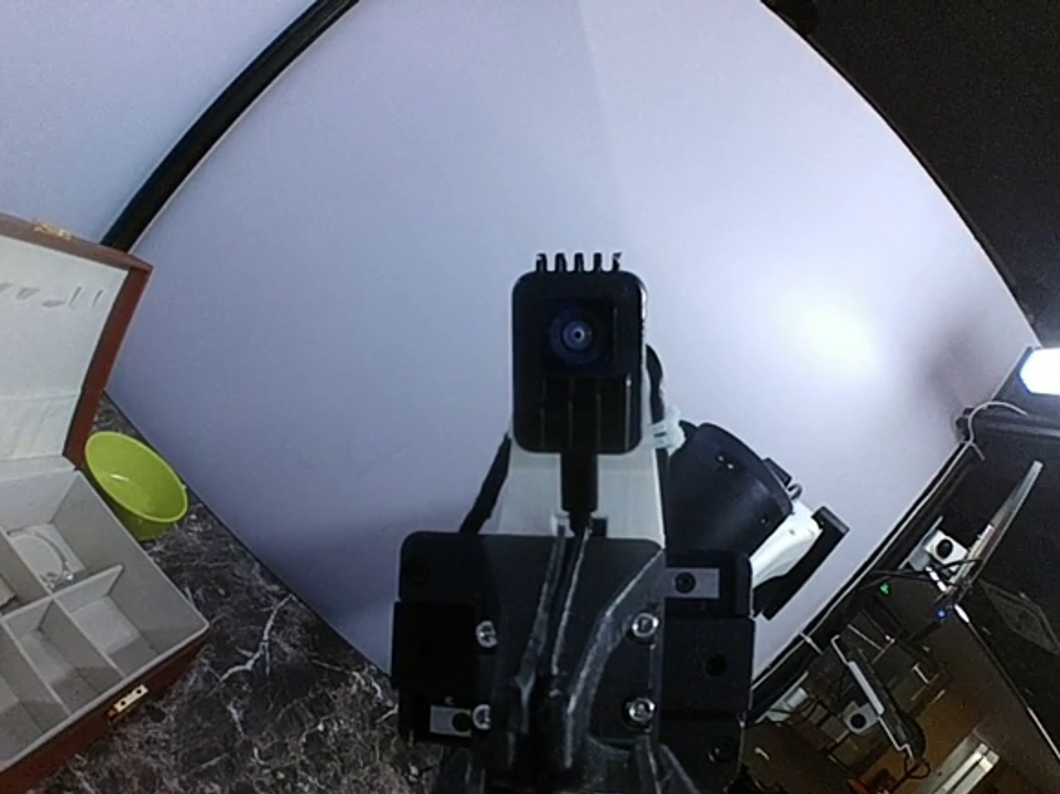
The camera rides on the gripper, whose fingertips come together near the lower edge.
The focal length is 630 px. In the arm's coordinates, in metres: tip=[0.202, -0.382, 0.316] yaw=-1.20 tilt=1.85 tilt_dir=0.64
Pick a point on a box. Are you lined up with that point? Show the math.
Box: at (55, 337)
Where the gripper would land if lowered straight down: (561, 774)
Gap right in the picture ~ -0.332 m
Gap up in the picture ~ 0.244 m
Picture right, in the arm's axes = (cos(yaw), sin(yaw)) = (cos(-1.20), sin(-1.20)) = (0.362, -0.932)
Picture up, in the arm's axes = (-sin(yaw), cos(yaw)) = (0.932, 0.362)
Move = gap right * picture right + gap up * picture up = -0.332 * (0.362, -0.932) + 0.244 * (0.932, 0.362) = (0.107, 0.398) m
Goal = tip + move = (0.202, -0.382) + (0.107, 0.398) = (0.309, 0.016) m
Length of the move = sqrt(0.107**2 + 0.398**2) = 0.412 m
Lined up (within 0.02 m)? 0.412 >= 0.02, so no
